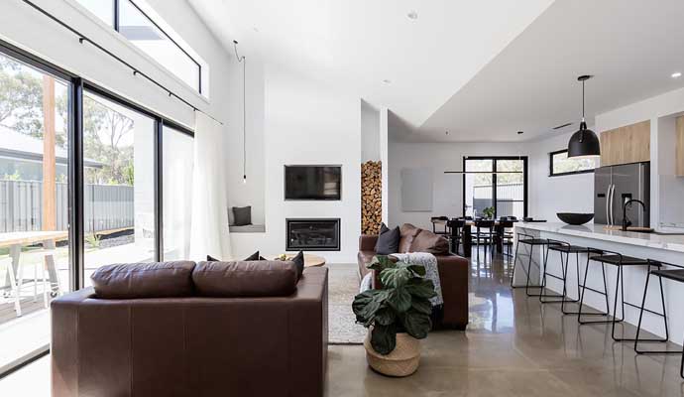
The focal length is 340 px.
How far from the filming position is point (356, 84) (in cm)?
578

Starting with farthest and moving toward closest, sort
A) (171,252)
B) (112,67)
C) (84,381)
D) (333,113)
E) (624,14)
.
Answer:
1. (333,113)
2. (171,252)
3. (112,67)
4. (624,14)
5. (84,381)

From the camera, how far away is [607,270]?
142 inches

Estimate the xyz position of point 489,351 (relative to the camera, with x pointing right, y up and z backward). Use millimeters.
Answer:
(1187, -1235, -2734)

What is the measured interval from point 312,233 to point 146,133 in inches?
125

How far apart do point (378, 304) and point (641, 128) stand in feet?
15.9

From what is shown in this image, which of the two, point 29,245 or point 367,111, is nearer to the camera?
point 29,245

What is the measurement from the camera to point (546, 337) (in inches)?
118

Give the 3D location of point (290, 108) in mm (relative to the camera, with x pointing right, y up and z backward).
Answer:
(-950, 1670, -6312)

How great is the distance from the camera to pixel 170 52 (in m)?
4.75

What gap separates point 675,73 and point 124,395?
5569 millimetres

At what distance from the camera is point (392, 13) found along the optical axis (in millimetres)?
3377

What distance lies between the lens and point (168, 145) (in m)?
4.88

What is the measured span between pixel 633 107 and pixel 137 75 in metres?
6.47

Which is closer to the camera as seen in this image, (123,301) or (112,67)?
(123,301)

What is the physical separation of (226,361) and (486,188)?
848 cm

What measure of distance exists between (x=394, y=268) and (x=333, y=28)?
3.15 meters

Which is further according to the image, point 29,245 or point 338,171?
point 338,171

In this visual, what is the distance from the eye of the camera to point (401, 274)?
2299mm

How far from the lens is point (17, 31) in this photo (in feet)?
7.56

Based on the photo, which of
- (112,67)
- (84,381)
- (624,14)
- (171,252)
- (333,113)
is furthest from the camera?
(333,113)

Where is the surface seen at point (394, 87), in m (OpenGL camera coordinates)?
(0.81, 1.72, -5.29)

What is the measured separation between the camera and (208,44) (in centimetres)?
581
